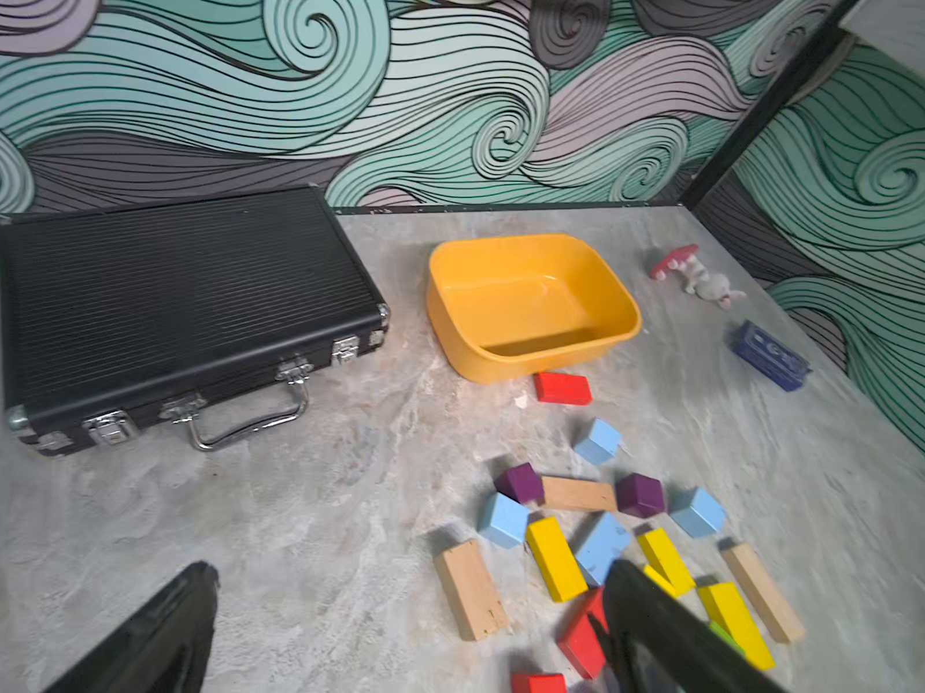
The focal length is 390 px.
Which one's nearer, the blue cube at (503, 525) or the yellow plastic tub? the blue cube
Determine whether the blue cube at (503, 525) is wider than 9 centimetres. no
